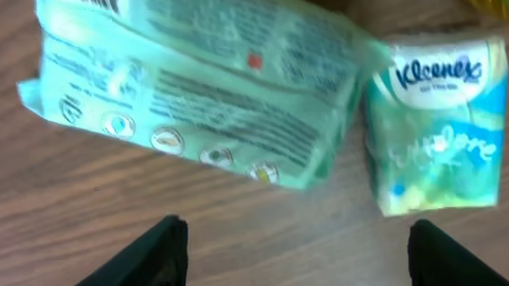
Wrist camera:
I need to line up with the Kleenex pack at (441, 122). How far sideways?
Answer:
right by 0.049 m
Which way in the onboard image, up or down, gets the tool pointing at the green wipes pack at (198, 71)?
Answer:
up
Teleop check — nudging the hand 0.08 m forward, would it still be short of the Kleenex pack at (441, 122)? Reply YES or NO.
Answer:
NO
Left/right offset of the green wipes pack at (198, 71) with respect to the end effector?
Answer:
left by 0.038 m
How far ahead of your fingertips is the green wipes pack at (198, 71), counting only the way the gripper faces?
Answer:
0.047 m
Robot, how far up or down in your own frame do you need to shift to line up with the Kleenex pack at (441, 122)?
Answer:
up by 0.009 m
